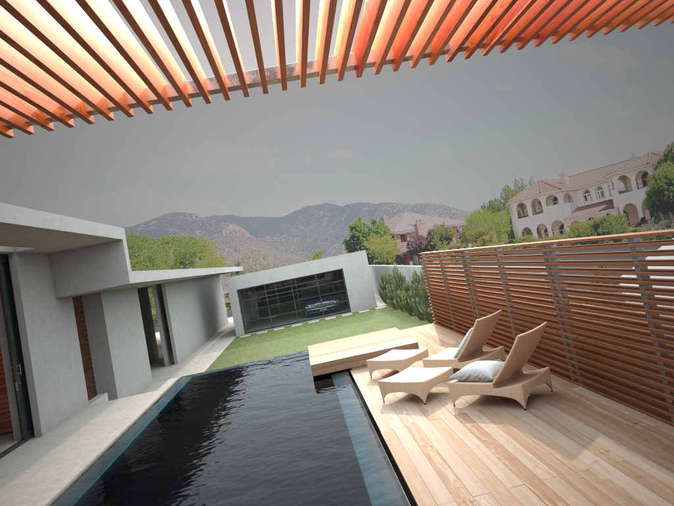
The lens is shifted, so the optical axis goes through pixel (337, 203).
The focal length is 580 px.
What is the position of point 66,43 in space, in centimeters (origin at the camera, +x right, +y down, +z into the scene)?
(-111, -66, 238)

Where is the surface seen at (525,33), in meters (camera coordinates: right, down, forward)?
(1.10, -0.99, 3.39)

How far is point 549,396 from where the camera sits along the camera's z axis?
22.1 ft

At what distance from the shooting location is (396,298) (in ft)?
76.8

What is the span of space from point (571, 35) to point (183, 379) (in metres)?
12.1

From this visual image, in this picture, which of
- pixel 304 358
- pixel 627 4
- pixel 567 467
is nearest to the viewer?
pixel 627 4

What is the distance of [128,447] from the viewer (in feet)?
27.2

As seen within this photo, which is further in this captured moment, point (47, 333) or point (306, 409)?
point (47, 333)

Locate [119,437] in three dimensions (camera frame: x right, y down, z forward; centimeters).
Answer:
(-334, 359, 894)

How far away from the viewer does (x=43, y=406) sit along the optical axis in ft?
34.1

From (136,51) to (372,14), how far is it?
109cm

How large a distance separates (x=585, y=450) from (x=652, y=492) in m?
0.93

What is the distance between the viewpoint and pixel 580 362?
6.89m

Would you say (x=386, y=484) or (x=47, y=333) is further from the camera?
(x=47, y=333)

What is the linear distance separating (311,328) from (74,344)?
1308 cm

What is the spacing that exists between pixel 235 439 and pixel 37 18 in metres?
6.62

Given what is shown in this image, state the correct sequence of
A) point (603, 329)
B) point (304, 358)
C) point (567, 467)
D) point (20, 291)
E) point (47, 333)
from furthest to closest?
point (304, 358) > point (47, 333) > point (20, 291) > point (603, 329) > point (567, 467)

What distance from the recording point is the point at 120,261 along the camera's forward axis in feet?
39.2

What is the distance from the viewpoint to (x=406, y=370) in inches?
327

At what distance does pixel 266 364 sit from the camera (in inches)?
519

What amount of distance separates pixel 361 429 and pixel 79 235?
5957mm

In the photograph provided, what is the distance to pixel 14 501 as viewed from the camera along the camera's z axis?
6.82 m

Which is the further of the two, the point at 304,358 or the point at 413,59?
the point at 304,358
